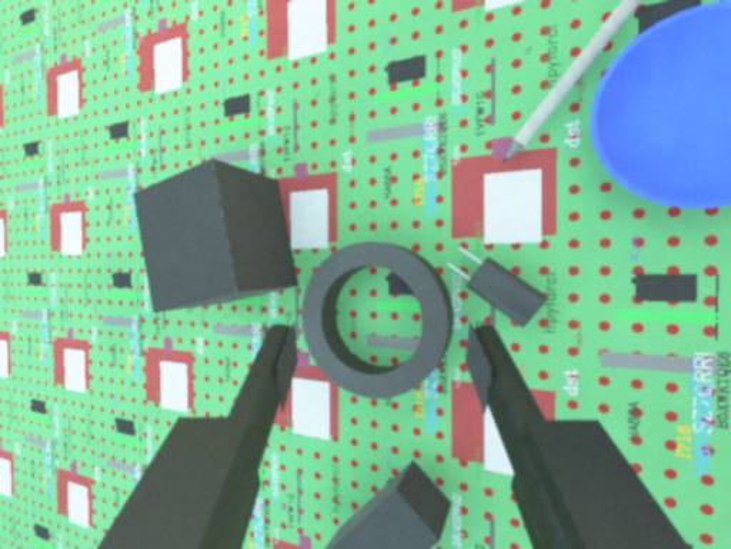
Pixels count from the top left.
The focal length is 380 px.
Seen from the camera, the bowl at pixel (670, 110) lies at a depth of 21.5 cm.
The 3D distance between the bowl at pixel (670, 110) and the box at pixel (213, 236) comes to 28.2 cm.
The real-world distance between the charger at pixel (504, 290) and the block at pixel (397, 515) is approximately 15.8 cm.
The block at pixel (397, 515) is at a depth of 24.5 cm.
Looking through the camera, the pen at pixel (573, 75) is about 22.9 cm away.
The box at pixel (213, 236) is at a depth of 25.5 cm.
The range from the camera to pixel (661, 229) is 22.1 cm.
